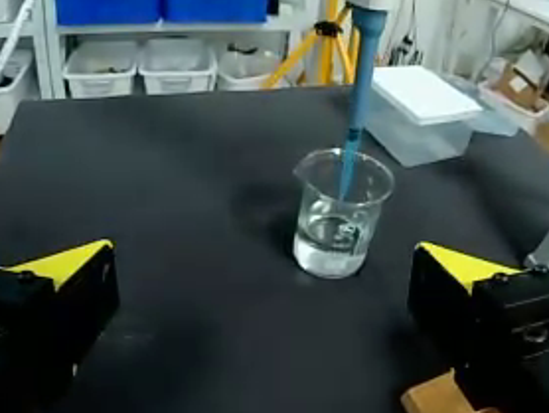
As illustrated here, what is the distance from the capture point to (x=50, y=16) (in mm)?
1320

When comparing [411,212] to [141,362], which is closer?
[141,362]

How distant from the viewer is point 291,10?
165.9 cm

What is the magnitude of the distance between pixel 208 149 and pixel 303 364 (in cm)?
26.0

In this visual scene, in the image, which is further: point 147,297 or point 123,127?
point 123,127

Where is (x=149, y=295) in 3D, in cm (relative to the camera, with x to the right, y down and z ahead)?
(-8.9, 6.8, 29.0)

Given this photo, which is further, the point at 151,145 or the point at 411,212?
the point at 151,145

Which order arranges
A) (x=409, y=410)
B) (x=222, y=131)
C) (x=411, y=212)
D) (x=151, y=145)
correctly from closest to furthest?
(x=409, y=410) → (x=411, y=212) → (x=151, y=145) → (x=222, y=131)

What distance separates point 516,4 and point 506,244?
2.00 m

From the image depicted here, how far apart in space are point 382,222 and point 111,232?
0.24 m

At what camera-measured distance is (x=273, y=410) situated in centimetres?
23.5

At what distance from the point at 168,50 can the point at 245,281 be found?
1.75 meters

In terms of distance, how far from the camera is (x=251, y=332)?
0.28 m

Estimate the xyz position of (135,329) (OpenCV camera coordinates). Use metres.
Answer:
(-0.092, 0.087, 0.265)

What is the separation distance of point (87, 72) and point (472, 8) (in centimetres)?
246.0

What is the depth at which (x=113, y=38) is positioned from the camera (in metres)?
1.73

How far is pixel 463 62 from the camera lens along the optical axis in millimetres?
2650

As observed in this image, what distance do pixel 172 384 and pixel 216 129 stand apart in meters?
0.31

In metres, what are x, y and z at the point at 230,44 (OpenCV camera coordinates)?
(-0.226, -0.810, 1.979)

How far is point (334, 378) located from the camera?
0.836 feet

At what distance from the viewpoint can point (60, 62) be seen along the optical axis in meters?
1.46

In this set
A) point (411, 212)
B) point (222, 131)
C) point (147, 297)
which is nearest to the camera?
point (147, 297)

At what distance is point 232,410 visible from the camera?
23.2cm
